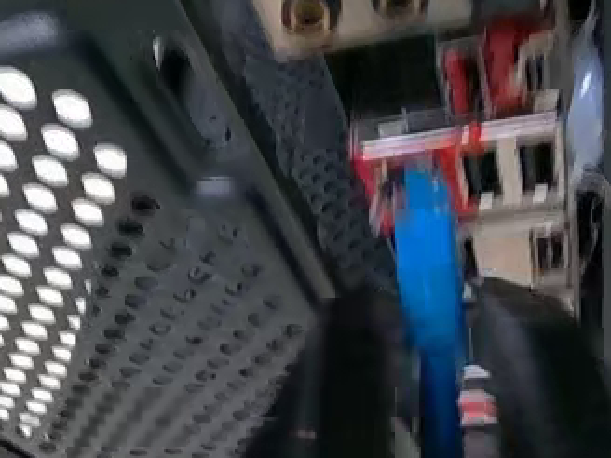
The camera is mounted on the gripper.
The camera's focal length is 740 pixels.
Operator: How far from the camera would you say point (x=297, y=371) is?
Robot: 3.0 inches
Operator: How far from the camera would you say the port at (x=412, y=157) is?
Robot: 4.5 inches
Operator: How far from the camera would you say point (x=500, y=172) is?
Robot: 4.6 inches
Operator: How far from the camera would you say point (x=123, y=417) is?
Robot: 7.2 inches
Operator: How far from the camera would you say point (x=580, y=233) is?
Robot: 5.2 inches
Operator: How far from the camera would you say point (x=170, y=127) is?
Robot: 4.2 inches
